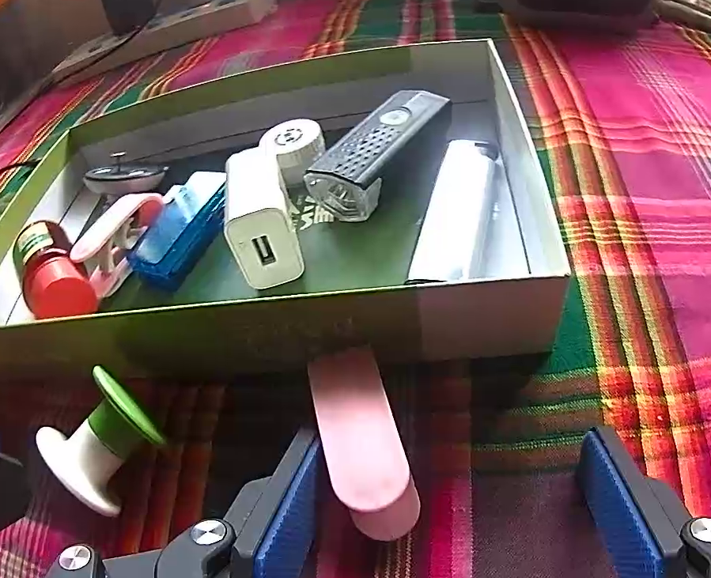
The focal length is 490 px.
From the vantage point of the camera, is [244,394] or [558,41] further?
[558,41]

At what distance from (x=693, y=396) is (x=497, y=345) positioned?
2.40 inches

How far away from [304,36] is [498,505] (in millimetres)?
350

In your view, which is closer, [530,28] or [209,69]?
[530,28]

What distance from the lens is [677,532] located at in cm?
6.3

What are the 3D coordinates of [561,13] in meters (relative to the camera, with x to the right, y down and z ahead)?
(0.130, -0.191, 0.271)

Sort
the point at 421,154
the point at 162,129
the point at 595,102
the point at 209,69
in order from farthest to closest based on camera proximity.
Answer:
the point at 209,69 → the point at 162,129 → the point at 595,102 → the point at 421,154

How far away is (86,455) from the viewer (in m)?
0.116

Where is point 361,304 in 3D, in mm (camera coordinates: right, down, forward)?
(1, 4, 118)

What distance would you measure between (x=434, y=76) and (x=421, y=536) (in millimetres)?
193

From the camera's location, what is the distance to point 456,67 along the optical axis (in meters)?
0.208

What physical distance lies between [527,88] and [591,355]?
16.6 cm

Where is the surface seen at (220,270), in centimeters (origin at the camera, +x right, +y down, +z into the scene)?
(-5.2, -0.7, 18.2)

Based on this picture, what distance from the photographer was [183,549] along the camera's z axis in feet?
0.242

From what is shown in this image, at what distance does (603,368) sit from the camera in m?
0.124

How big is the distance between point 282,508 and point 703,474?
106 mm

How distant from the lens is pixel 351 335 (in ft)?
0.422

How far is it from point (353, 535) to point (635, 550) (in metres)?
0.069

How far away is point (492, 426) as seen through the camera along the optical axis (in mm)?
122

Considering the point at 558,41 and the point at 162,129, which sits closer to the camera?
the point at 162,129

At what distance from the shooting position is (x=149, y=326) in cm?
13.1

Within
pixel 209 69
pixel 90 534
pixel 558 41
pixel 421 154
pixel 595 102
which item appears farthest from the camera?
pixel 209 69

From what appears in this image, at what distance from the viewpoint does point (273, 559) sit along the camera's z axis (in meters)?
0.077
